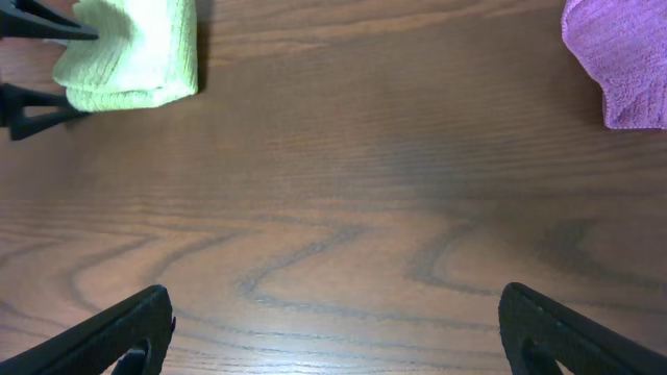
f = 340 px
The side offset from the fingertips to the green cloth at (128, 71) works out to 20.5 centimetres left.
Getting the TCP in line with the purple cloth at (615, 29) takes 20.7 centimetres right and 7.4 centimetres up.
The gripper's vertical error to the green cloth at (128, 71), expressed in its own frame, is 3.6 centimetres up.
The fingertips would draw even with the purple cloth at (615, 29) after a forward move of 20.0 centimetres.
